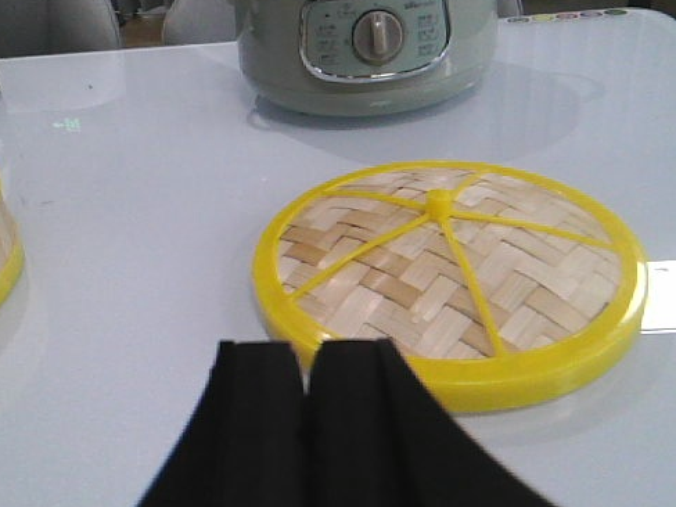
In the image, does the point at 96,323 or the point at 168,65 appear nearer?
the point at 96,323

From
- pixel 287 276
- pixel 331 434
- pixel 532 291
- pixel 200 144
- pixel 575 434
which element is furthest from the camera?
pixel 200 144

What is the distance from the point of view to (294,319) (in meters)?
0.359

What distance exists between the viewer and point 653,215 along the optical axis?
45.5cm

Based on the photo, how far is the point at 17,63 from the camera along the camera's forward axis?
82.2cm

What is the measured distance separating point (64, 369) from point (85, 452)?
6.2 centimetres

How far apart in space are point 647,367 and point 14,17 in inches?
36.99

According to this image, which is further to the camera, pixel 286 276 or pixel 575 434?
pixel 286 276

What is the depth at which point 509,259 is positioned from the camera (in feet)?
1.204

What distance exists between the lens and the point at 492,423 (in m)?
0.322

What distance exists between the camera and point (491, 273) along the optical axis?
14.16 inches

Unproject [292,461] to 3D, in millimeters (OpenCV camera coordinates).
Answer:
(-6, 25, 85)

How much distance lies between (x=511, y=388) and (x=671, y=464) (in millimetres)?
68

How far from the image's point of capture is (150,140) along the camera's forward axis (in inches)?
23.83

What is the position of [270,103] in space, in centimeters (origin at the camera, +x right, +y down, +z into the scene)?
(-6.6, -14.7, 65.8)

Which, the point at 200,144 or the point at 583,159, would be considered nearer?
the point at 583,159

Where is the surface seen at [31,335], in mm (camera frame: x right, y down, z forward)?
(-176, 47, 389)

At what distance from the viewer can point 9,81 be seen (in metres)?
0.768

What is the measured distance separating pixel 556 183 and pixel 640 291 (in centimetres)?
11.4

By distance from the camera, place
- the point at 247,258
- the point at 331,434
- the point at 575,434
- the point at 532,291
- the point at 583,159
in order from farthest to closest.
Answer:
the point at 583,159
the point at 247,258
the point at 532,291
the point at 575,434
the point at 331,434

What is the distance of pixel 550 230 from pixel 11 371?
305 mm

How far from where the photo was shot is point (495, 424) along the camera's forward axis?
32.1cm

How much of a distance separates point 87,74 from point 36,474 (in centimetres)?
57.3
